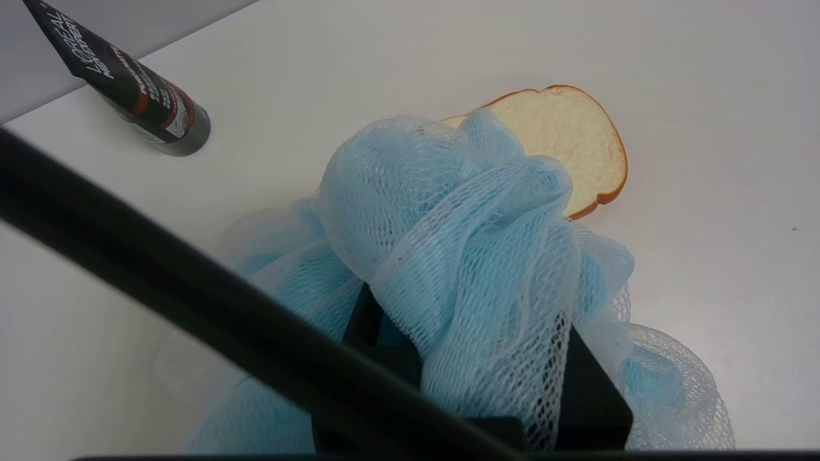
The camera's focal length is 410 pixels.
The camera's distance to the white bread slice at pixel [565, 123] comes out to 30.2 centimeters.
